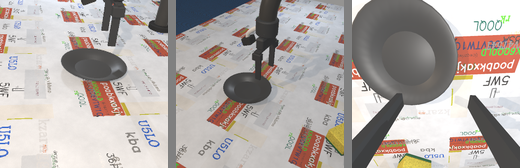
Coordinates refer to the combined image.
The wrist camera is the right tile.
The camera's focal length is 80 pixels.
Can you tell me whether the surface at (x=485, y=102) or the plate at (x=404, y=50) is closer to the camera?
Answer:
Pretty sure it's the plate at (x=404, y=50).
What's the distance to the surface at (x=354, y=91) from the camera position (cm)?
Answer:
About 17.5 cm from the camera.
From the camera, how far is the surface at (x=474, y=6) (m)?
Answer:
About 0.123 m.
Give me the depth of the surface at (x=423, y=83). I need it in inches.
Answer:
Roughly 6.6 in from the viewpoint.
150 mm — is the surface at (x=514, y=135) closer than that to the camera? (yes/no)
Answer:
No.
